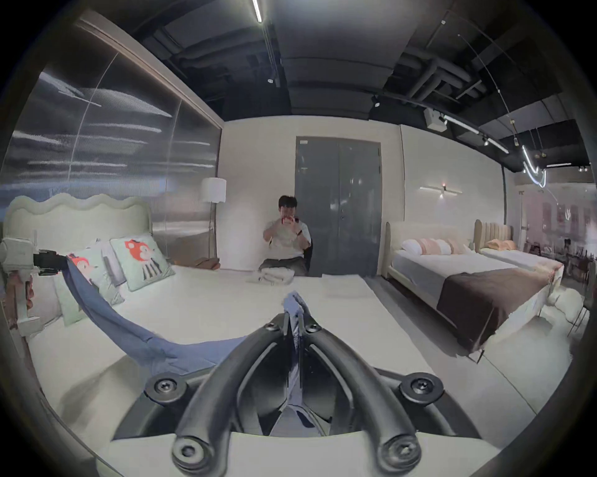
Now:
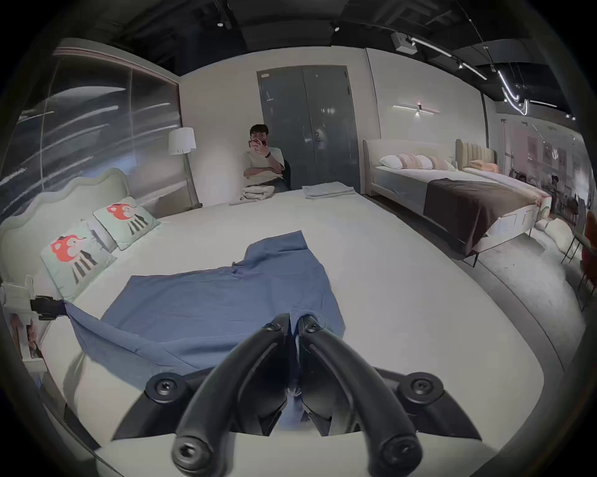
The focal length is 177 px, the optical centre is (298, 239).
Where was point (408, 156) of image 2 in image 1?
[428, 241]
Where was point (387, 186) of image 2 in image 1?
[405, 272]
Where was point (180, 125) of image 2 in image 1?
[215, 169]
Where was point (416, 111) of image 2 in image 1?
[440, 192]
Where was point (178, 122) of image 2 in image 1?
[214, 164]
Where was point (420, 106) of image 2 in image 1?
[444, 187]
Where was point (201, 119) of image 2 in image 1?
[236, 170]
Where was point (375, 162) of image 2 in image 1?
[395, 246]
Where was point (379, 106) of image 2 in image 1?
[406, 187]
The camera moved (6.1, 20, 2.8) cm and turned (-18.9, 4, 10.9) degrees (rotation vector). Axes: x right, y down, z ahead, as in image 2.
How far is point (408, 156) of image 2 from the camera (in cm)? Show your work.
In image 1: (428, 241)
Lens distortion: too large to triangulate
Depth by eye ≈ 214.7 cm
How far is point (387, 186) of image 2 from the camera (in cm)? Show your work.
In image 1: (405, 272)
Lens distortion: too large to triangulate
Depth by eye ≈ 213.6 cm
